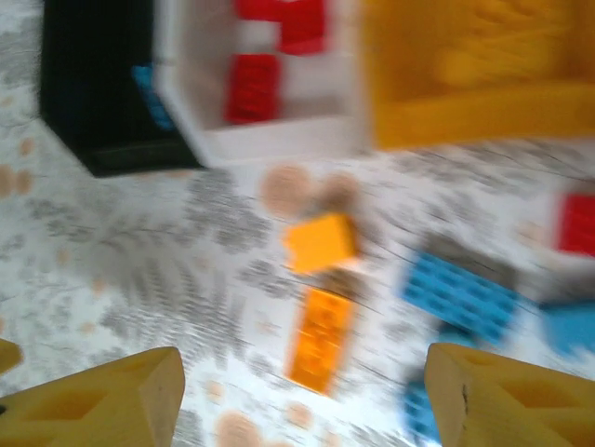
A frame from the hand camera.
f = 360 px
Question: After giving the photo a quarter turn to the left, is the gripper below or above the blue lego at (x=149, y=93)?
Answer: above

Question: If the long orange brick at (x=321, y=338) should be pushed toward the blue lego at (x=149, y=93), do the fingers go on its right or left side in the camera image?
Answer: right

